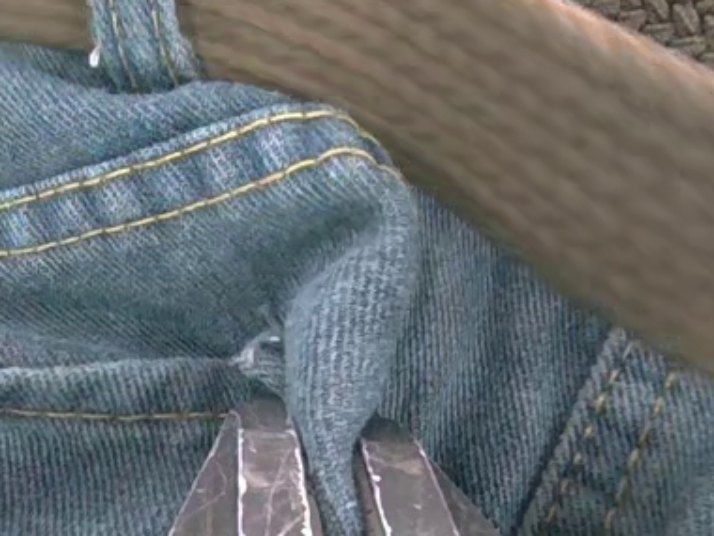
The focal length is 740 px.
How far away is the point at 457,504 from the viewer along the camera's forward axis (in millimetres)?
72

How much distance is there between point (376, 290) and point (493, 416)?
0.086 ft

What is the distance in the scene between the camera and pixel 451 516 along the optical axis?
7.0cm

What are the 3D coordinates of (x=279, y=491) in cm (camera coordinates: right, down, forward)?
(-0.7, 2.1, 6.8)

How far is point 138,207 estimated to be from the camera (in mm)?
97

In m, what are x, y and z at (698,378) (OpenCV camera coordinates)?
(0.041, 0.014, 0.093)

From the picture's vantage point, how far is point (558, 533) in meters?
0.094

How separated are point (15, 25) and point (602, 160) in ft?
0.273

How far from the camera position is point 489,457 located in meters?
0.098

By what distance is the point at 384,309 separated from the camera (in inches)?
3.42

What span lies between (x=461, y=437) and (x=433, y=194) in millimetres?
32

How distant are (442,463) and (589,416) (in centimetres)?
1.9

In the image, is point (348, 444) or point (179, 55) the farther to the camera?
point (179, 55)

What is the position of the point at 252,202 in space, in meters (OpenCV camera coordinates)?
(-0.013, -0.008, 0.094)

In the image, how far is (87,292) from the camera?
10.0 cm

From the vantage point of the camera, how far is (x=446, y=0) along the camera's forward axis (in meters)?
0.085

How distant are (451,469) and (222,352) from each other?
0.035m

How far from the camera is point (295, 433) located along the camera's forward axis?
7.8 centimetres

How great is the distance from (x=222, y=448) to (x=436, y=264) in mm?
40

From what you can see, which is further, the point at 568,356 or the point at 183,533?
the point at 568,356
